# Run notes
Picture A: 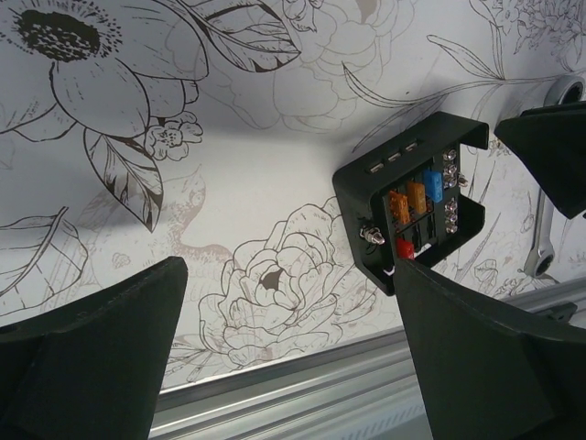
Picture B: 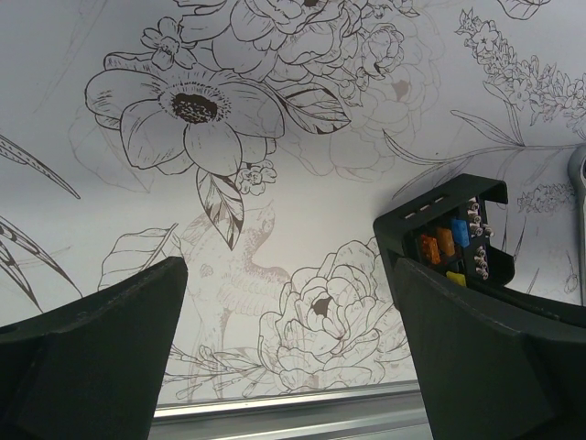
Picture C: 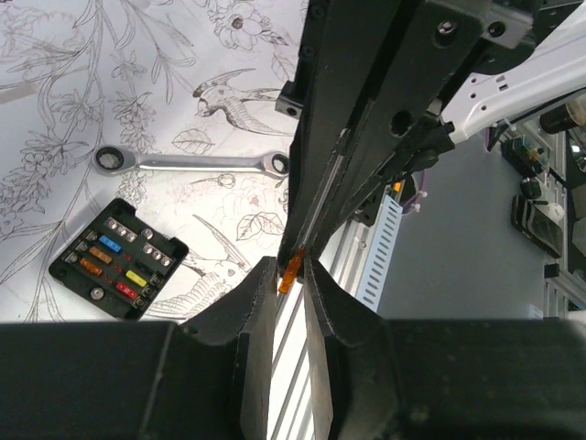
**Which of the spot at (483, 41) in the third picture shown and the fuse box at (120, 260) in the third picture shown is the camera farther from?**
the fuse box at (120, 260) in the third picture shown

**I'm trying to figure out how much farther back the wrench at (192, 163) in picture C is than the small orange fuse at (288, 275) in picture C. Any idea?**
255 millimetres

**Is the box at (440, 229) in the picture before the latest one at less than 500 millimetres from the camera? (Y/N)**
Y

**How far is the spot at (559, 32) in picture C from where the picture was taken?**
355 millimetres

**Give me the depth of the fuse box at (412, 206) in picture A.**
209 millimetres

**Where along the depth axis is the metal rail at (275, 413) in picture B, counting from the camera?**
271 millimetres

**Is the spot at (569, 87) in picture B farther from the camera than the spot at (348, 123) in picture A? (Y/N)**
Y

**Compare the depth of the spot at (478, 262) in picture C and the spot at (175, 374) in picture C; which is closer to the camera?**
the spot at (175, 374) in picture C

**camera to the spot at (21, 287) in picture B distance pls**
182 millimetres

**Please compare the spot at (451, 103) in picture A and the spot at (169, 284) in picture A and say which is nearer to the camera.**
the spot at (169, 284) in picture A

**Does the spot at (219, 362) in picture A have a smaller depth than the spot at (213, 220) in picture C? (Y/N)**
Y

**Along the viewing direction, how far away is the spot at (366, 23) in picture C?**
121 millimetres

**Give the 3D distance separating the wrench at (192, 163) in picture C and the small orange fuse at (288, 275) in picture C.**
293 millimetres

